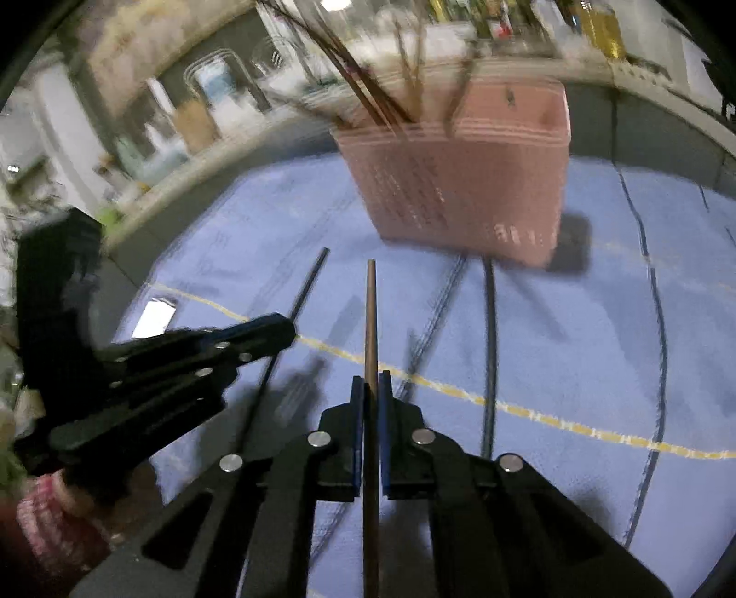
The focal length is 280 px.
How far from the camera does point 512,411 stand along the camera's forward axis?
0.434 feet

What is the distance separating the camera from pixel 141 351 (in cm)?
11.5

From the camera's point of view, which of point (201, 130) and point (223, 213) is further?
point (201, 130)

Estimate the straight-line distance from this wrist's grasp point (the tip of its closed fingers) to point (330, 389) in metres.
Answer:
0.055

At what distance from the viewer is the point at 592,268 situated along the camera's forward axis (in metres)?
0.158

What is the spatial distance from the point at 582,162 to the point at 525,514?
15.19 inches

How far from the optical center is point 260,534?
4.2 centimetres

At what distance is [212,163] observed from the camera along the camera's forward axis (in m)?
0.581

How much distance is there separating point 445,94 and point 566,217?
14.9cm

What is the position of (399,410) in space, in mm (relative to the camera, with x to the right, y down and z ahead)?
(10, 34, 97)

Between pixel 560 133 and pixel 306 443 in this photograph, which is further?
pixel 560 133

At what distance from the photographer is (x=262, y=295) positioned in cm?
25.4

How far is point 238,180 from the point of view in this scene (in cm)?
53.2

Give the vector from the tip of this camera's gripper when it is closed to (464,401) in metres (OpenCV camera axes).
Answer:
(0.051, 0.011, 0.016)

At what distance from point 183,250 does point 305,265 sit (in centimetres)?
30.2

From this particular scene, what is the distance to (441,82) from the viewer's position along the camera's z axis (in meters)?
0.170

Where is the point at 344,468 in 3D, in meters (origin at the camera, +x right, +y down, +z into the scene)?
(-0.007, 0.042, 0.070)

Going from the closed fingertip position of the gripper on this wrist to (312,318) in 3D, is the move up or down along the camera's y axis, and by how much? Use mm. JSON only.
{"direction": "up", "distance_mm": 34}

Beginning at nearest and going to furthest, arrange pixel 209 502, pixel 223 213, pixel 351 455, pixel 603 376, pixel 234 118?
pixel 209 502
pixel 351 455
pixel 603 376
pixel 223 213
pixel 234 118

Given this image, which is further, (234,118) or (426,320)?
(234,118)

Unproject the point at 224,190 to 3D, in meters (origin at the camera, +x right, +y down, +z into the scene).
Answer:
(-0.401, -0.341, 0.651)

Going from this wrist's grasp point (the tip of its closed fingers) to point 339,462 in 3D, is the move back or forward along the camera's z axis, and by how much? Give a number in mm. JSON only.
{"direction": "back", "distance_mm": 57}

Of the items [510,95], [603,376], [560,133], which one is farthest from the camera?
[510,95]

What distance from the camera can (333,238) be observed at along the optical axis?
0.267 metres

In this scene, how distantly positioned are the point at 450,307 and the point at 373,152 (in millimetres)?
119

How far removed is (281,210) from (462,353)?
298mm

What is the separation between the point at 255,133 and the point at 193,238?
0.326 metres
